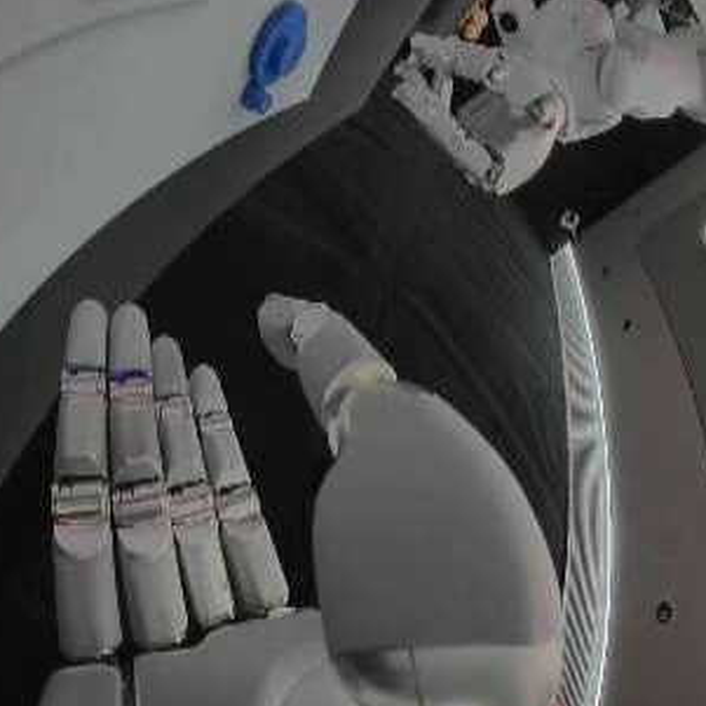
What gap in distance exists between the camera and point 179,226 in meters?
0.310

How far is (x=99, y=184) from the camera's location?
0.466 feet

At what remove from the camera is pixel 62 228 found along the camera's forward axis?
5.02 inches

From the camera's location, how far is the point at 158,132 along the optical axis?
169 millimetres

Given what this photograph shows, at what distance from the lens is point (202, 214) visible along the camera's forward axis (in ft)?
1.127
